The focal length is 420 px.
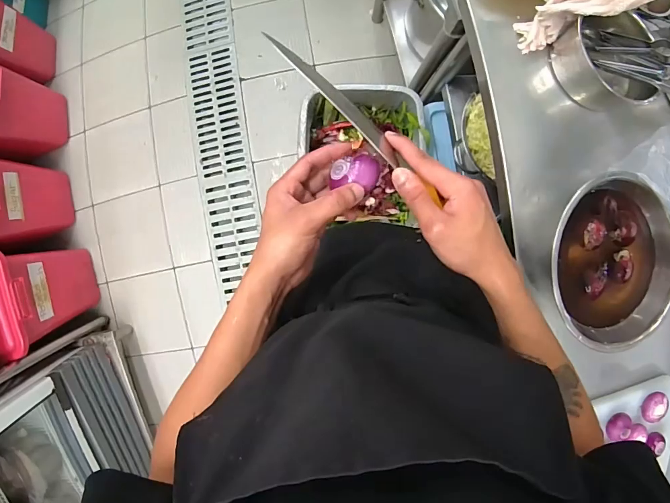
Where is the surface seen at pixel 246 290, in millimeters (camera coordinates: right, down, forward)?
(-80, 34, 368)

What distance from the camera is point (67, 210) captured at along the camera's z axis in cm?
134.8

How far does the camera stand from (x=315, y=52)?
1.322 m

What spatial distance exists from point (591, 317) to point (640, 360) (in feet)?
0.655

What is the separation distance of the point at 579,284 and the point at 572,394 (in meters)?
0.213

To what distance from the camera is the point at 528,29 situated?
50.1 centimetres

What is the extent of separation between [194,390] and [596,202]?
54.7 cm

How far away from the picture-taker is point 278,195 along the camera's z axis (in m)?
0.385

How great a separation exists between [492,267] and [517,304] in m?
0.042

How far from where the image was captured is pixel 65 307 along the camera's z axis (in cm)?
112.0

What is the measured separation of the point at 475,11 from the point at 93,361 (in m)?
1.377

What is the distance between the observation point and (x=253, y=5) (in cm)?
131.5

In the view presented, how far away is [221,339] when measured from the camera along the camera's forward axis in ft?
1.217

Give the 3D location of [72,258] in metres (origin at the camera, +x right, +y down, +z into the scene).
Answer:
(-0.929, -0.002, 1.264)

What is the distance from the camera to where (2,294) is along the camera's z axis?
860 mm

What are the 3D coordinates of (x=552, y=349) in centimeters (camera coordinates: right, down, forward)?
(20.5, 8.7, 34.4)

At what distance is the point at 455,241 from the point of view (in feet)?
1.096
